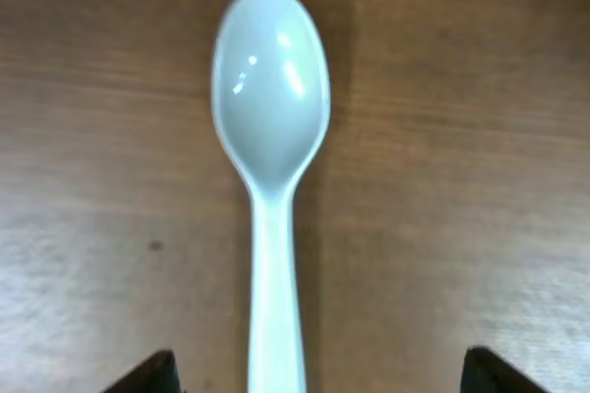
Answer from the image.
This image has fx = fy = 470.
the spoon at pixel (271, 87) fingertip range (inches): 3.1
